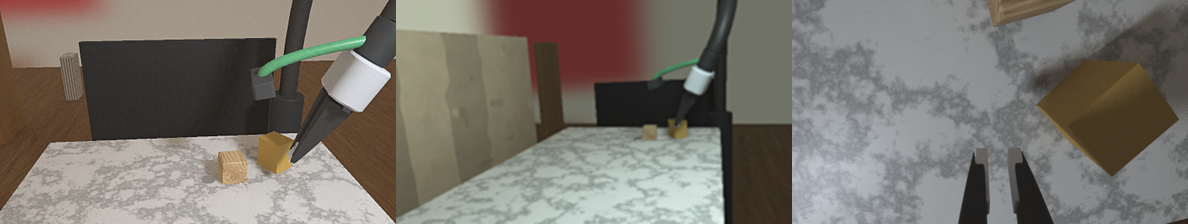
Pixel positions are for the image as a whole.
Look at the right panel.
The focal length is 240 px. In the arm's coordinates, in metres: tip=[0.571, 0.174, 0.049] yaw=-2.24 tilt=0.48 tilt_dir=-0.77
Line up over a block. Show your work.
Block: pixel (1108, 112)
Spot straight below the gripper: (987, 125)
Error right in the picture ≈ 0.055 m
Error up in the picture ≈ 0.022 m
Picture right, in the arm's axes = (cos(yaw), sin(yaw)) = (cos(-2.24), sin(-2.24)) = (-0.620, -0.784)
Picture up, in the arm's axes = (-sin(yaw), cos(yaw)) = (0.784, -0.620)
Move = error right * picture right + error up * picture up = 0.055 * (-0.620, -0.784) + 0.022 * (0.784, -0.620) = (-0.017, -0.057) m
New position = tip + move = (0.571, 0.174) + (-0.017, -0.057) = (0.554, 0.117) m
Length of the move = sqrt((-0.017)^2 + (-0.057)^2) = 0.059 m
Already lined up (within 0.02 m)? 0.059 >= 0.02, so no
